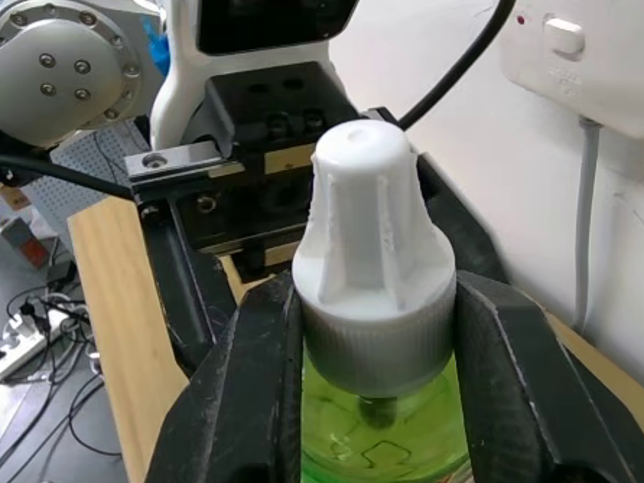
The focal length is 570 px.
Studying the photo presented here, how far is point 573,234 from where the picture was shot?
331 millimetres

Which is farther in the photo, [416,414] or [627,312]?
[627,312]

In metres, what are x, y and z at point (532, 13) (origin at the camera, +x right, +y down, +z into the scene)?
(0.091, -0.098, 0.236)

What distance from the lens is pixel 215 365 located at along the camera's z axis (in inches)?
2.85

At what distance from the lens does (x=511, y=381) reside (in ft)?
0.224

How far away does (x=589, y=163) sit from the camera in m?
0.279

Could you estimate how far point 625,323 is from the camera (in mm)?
332

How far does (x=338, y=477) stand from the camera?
0.348ft

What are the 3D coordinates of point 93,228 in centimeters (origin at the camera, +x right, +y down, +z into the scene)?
(-24.9, -1.4, 60.9)

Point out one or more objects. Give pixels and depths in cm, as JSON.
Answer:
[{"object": "new green liquid bottle", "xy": [374, 440], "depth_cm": 10.1}, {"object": "white cap", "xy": [371, 234], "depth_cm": 8.0}]

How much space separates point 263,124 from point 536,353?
10.1 centimetres

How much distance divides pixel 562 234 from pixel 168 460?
327mm

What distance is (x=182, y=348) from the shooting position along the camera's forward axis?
11.5 centimetres

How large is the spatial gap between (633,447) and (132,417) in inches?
15.81

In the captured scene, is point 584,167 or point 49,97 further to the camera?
point 584,167

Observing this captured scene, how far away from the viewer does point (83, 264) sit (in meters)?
0.562

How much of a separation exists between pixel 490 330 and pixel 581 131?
24.2 cm

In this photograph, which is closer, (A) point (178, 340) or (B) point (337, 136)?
(B) point (337, 136)
